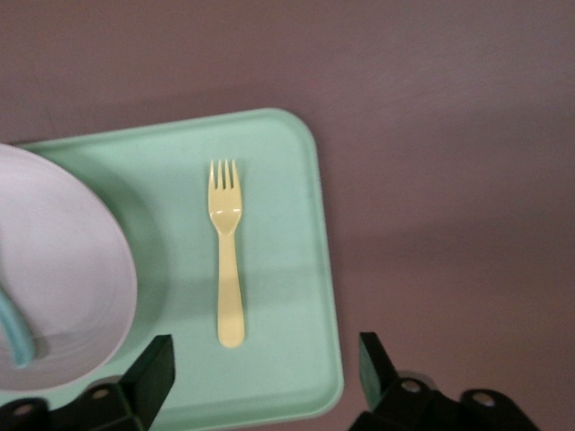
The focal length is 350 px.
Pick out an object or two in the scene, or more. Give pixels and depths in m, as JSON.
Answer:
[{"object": "tray", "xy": [287, 269], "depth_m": 0.285}, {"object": "fork", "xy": [226, 256], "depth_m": 0.277}, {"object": "plate", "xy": [64, 269], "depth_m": 0.275}]

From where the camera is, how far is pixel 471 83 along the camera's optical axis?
256 mm

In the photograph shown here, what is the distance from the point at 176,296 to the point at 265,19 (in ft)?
0.734

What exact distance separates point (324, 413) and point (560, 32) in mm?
364

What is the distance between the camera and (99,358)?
0.275m

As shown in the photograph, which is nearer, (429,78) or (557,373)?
(429,78)

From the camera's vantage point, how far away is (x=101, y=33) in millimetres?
242

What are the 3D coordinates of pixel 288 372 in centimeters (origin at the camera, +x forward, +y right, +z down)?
(30.8, -0.1, 13.8)

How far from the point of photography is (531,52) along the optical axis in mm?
252

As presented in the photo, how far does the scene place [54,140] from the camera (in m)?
0.255

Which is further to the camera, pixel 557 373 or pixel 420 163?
pixel 557 373

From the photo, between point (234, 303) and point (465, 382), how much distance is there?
227 mm

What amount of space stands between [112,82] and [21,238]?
0.466 ft

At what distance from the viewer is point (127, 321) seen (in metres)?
0.263

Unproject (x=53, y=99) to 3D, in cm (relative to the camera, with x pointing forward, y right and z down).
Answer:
(25.1, -17.3, -8.6)

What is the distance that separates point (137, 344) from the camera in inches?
11.74

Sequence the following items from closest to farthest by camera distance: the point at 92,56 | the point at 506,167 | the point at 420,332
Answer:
the point at 92,56 < the point at 506,167 < the point at 420,332

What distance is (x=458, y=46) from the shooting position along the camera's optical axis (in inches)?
9.83
